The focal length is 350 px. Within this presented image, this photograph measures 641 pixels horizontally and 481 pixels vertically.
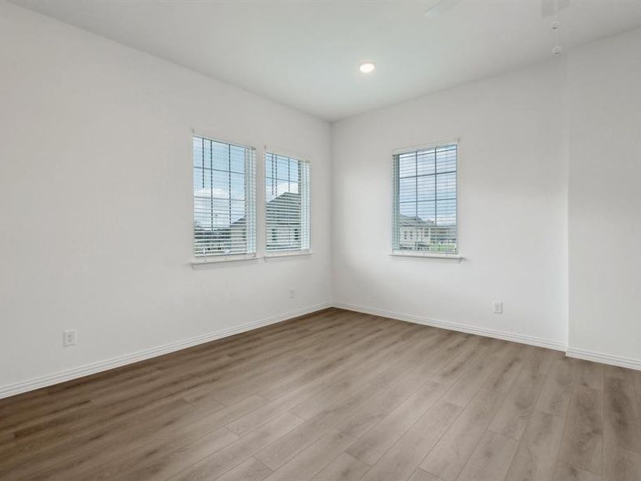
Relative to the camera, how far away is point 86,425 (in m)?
2.18

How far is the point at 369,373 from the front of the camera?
301 cm

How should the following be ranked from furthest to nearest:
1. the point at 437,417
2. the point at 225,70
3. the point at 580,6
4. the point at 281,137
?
the point at 281,137 > the point at 225,70 > the point at 580,6 > the point at 437,417

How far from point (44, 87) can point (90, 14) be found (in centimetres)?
69

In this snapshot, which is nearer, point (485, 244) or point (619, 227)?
point (619, 227)

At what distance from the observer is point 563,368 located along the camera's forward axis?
3.09 metres

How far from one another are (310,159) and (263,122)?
38.2 inches

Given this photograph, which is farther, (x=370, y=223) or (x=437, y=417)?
(x=370, y=223)

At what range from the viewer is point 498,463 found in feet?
6.01

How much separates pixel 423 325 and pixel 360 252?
1.37 m

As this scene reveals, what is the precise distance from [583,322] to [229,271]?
3.66m

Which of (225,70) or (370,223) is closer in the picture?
(225,70)

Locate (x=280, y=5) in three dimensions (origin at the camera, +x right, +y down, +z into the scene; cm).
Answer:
(-31, -182, 266)

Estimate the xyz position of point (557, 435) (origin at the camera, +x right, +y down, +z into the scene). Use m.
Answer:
(1.41, 1.16, 2.08)

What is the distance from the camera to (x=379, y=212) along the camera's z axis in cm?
496

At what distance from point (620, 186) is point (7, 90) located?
5092 mm

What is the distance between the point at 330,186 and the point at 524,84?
2.80 m

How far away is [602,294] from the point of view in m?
3.22

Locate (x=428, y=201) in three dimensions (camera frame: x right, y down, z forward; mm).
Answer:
(1388, -503, 4490)

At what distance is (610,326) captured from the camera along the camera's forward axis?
3193mm

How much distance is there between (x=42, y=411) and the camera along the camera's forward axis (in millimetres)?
2342

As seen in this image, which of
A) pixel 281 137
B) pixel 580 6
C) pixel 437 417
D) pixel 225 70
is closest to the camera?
pixel 437 417

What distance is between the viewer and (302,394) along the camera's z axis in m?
2.61
